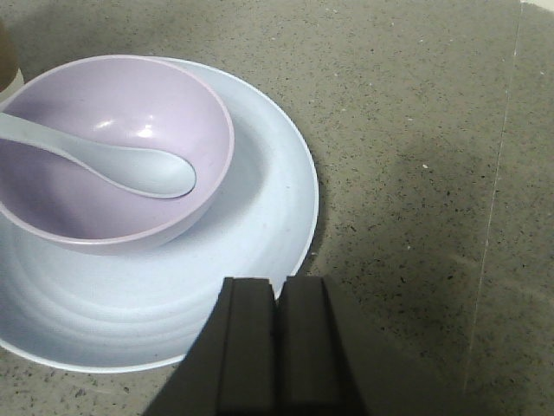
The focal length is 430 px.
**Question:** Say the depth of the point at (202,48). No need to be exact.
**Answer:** 0.38m or so.

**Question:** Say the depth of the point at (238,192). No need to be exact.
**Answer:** 0.29m or so.

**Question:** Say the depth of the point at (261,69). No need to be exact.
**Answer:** 0.37m or so.

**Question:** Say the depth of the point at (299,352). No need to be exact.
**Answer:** 0.08m or so.

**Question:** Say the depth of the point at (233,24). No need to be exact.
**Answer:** 0.40m or so.

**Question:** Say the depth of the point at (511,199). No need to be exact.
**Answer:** 0.33m or so.

